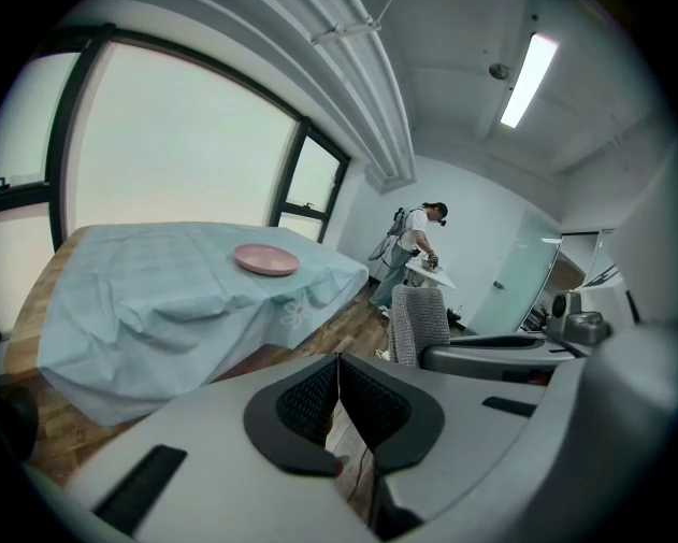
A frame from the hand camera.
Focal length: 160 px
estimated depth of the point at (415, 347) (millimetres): 112
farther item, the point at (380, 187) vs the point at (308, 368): point at (380, 187)
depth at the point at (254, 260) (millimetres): 552
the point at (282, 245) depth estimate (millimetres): 849
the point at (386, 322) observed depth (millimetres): 1963
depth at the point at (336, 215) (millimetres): 2179
